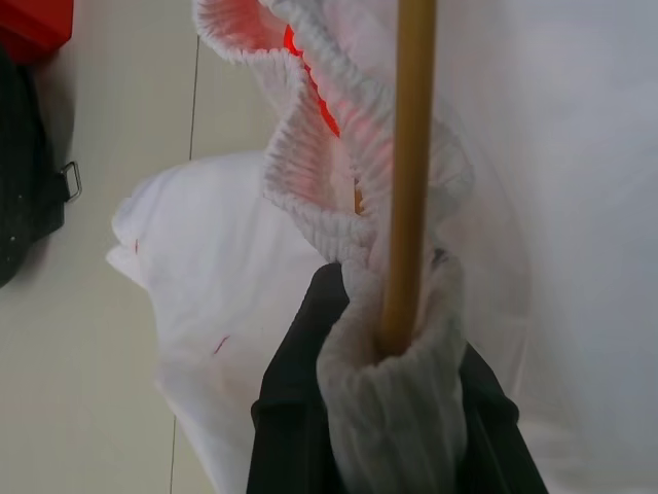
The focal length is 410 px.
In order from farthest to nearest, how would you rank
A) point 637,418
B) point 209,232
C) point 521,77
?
1. point 209,232
2. point 521,77
3. point 637,418

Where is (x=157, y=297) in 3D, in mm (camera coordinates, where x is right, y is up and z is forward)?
(-105, -30, 249)

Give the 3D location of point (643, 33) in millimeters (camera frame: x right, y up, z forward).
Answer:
(101, 69, 129)

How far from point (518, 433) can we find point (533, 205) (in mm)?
94

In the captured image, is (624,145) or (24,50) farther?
(24,50)

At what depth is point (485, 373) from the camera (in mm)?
72

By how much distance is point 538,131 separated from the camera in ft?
0.455

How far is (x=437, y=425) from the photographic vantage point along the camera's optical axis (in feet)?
0.204

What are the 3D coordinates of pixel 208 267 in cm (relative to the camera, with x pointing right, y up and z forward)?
(-6.6, -1.0, 22.3)

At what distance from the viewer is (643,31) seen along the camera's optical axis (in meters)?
0.129

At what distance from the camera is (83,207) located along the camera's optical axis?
13.14 inches

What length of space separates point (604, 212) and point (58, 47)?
20.03 inches

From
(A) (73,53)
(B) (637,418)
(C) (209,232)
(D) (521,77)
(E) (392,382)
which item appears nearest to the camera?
(E) (392,382)

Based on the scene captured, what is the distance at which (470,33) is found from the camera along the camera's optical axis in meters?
0.156

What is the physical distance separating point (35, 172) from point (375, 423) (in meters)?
0.391

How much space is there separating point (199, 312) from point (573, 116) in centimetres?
19.2

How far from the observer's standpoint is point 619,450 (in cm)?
11.4

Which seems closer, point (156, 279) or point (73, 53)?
point (156, 279)

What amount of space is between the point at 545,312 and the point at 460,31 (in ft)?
0.365

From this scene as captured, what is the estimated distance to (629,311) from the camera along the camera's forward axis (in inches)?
4.62

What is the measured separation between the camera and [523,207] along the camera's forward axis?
138mm

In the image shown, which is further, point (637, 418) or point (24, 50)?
point (24, 50)

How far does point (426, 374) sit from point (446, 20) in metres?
0.152
